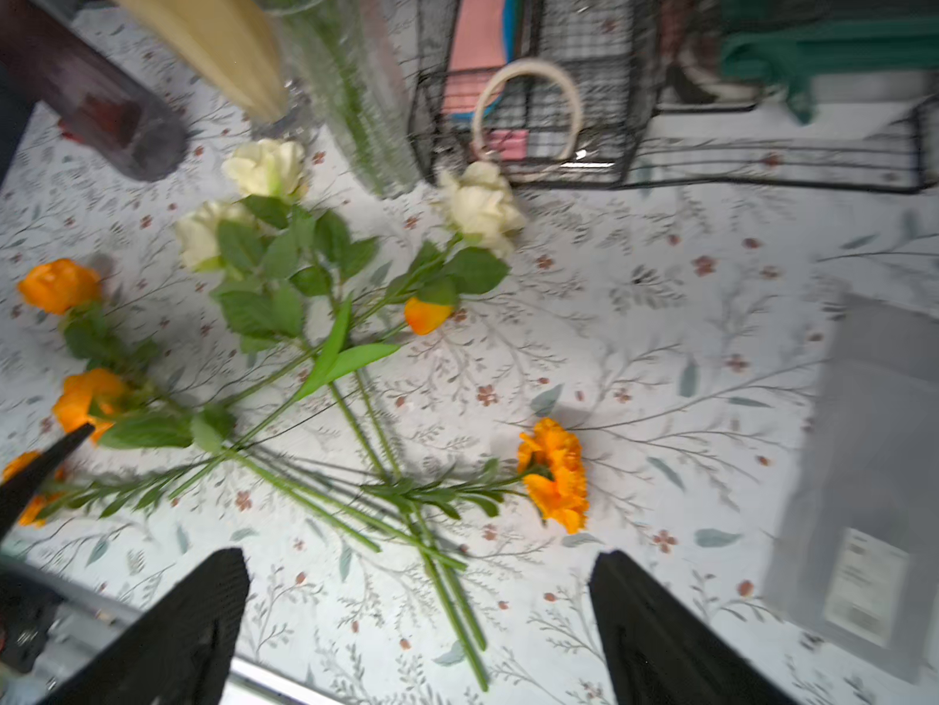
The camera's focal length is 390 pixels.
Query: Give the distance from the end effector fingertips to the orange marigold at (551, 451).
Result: 8.8 inches.
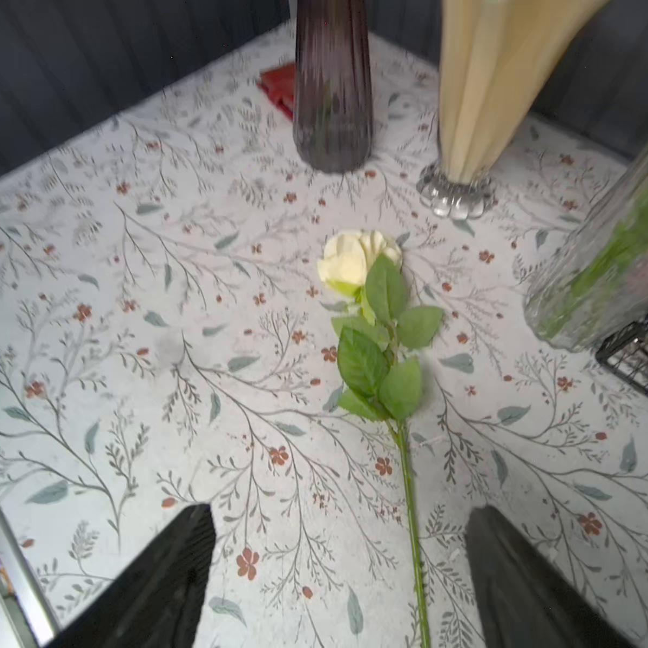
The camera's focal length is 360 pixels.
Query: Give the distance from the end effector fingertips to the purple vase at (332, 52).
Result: 14.8 inches.
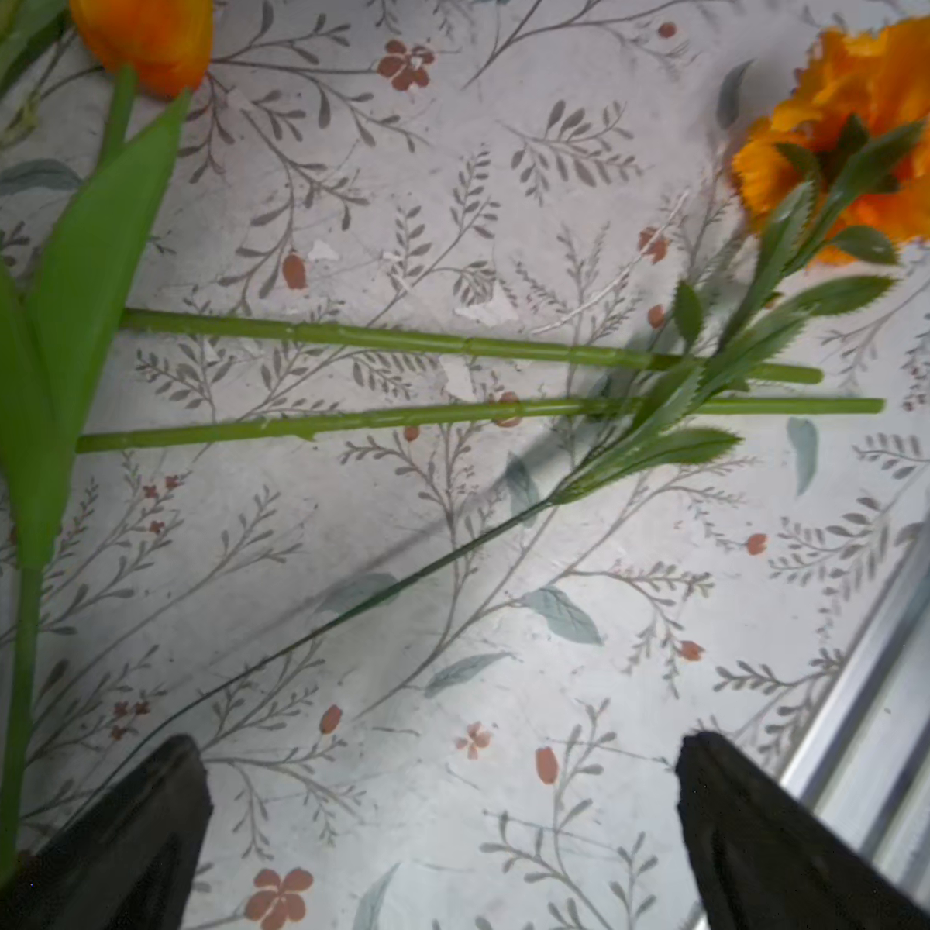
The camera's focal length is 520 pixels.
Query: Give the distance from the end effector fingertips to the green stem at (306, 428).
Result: 3.7 inches.
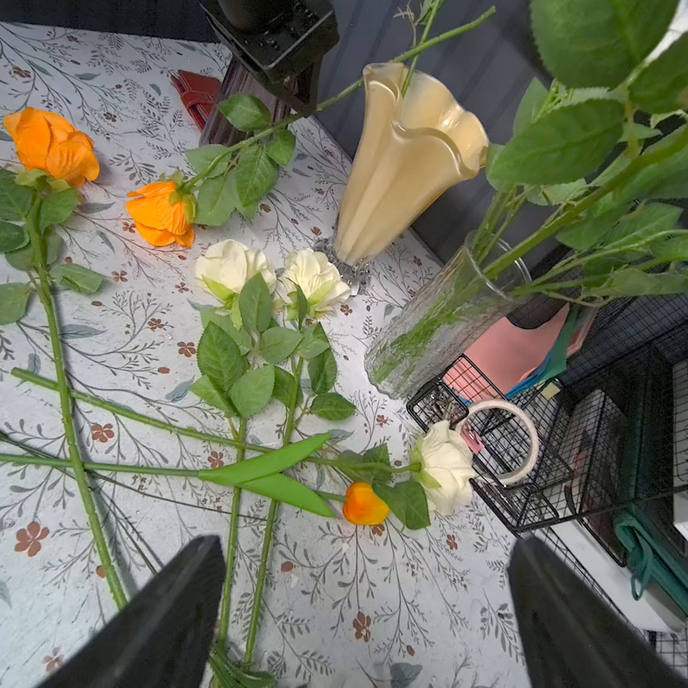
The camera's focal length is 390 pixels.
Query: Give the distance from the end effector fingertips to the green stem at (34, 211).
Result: 16.7 inches.
